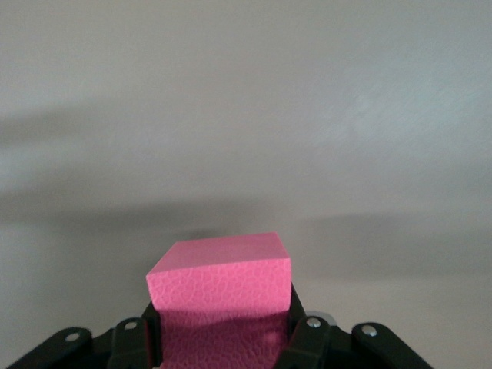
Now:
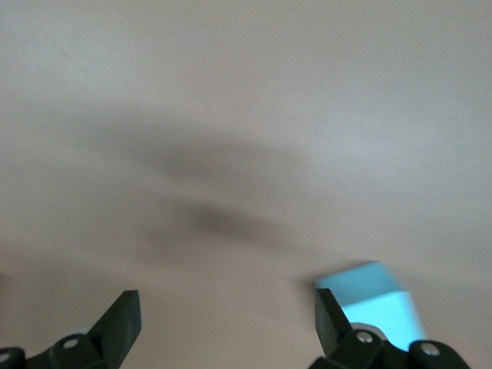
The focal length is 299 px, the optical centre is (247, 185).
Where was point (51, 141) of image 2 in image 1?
[277, 153]
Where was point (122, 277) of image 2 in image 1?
[393, 254]
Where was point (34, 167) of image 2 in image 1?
[267, 185]
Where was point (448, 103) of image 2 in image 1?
out of view
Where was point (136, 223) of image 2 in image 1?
[388, 194]
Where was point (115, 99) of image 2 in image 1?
[326, 88]
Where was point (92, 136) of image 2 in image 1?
[316, 131]
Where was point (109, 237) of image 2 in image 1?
[365, 220]
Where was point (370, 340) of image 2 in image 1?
on the gripper
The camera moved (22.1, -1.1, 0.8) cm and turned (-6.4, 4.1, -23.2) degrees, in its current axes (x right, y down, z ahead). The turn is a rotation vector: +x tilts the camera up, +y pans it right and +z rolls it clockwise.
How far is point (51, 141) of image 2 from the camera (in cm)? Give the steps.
In image 1: (277, 153)
Lens distortion: small
Corrected for the turn = (277, 153) rotated by (6.4, -4.1, 23.2) degrees = (273, 130)
Shift in x = 273 - 51 = 222 px
Pixels from centre = 273 - 247 = 26 px
Depth = (focal length · move right - pixels from centre · move ahead) / shift = (299 · 22.1 - 26 · 0.8) / 222 = (6607.9 - 20.8) / 222 = 6587.1 / 222 = 29.7 cm
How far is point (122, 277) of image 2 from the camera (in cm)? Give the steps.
In image 1: (393, 254)
Lens distortion: small
Corrected for the turn = (393, 254) rotated by (6.4, -4.1, 23.2) degrees = (334, 264)
Shift in x = 334 - 122 = 212 px
Pixels from centre = 334 - 247 = 87 px
Depth = (focal length · move right - pixels from centre · move ahead) / shift = (299 · 22.1 - 87 · 0.8) / 212 = (6607.9 - 69.6) / 212 = 6538.3 / 212 = 30.8 cm
